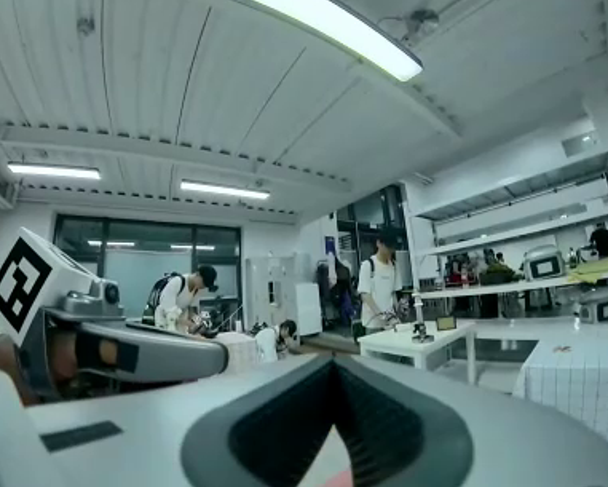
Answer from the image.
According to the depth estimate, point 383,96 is 7 ft from the camera.
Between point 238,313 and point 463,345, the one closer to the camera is point 463,345.
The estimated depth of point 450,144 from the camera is 8 ft.
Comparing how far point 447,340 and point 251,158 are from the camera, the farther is point 251,158.
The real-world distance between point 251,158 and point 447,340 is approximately 10 ft.
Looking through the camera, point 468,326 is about 5 ft away.
